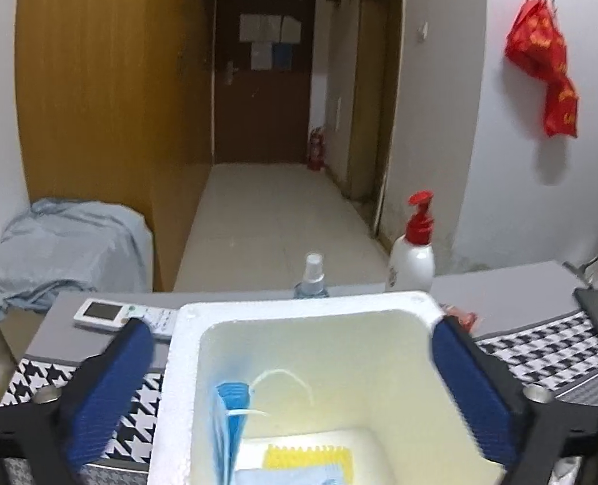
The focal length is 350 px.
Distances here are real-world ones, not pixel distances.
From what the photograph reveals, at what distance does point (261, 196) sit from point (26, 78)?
7.128ft

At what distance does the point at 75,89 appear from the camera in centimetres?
103.6

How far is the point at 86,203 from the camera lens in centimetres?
121.1

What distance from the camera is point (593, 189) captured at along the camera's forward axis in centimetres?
146.8

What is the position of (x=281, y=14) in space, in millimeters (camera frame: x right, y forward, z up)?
(-168, 3108, 2356)

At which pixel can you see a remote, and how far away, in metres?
[116,314], 0.408 metres

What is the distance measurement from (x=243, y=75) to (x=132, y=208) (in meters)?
2.622

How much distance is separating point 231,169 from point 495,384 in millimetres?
3721

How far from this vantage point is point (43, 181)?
1.175 m

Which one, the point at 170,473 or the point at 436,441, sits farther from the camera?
the point at 436,441

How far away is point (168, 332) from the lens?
1.297 ft

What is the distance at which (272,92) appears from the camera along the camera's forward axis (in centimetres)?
349.5

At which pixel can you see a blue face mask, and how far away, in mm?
[282,484], 219 mm

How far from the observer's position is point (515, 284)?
0.536 meters

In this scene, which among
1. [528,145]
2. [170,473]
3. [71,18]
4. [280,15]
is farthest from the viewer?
[280,15]

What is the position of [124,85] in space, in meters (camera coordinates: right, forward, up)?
(-0.630, 1.070, 0.559)

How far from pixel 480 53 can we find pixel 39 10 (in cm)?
173.5

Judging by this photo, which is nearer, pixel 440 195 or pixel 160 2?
pixel 160 2

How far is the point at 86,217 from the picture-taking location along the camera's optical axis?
3.761 ft
